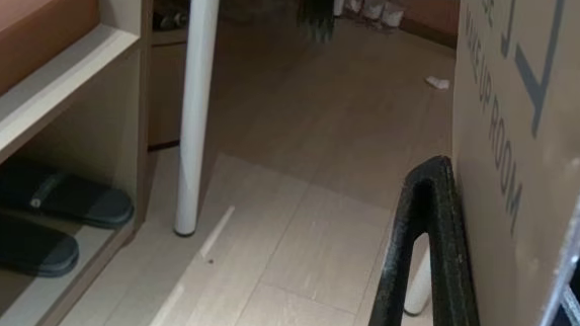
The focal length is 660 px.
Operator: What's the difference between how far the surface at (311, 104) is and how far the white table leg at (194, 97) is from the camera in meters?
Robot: 0.59
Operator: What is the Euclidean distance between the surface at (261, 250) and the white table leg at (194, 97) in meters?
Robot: 0.35
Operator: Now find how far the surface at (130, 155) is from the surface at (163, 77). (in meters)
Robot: 0.25
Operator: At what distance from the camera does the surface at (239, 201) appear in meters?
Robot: 1.39
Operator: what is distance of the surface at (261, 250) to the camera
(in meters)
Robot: 1.30
